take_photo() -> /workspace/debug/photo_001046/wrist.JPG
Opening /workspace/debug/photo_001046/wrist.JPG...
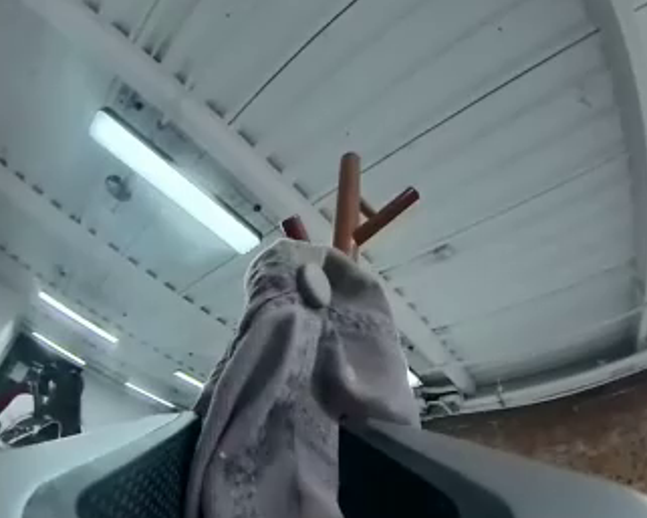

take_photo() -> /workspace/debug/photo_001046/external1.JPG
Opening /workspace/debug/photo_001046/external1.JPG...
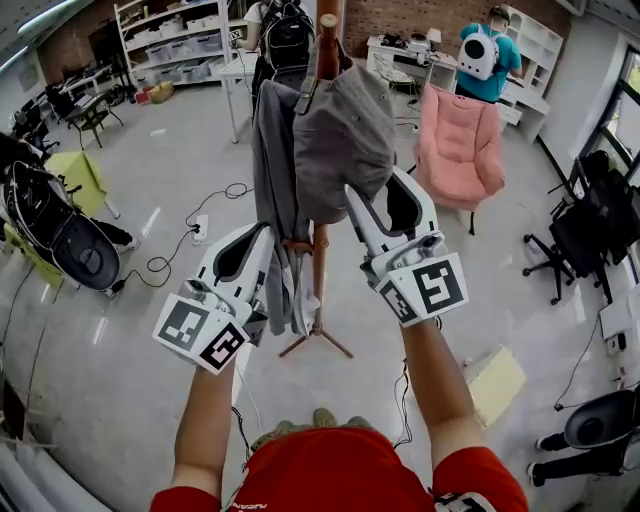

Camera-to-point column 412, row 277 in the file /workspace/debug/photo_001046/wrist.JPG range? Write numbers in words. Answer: Two hundred thirty-six centimetres.
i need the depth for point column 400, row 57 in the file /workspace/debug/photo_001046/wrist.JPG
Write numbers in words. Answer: One hundred twenty-eight centimetres.
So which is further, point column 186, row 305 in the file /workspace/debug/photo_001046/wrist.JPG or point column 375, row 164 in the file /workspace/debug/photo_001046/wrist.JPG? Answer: Point column 186, row 305 in the file /workspace/debug/photo_001046/wrist.JPG.
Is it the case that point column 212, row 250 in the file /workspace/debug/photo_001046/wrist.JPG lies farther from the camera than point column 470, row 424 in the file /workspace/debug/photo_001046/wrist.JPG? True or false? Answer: False.
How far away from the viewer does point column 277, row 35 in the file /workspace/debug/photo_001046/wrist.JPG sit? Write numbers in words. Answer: One hundred twenty-four centimetres.
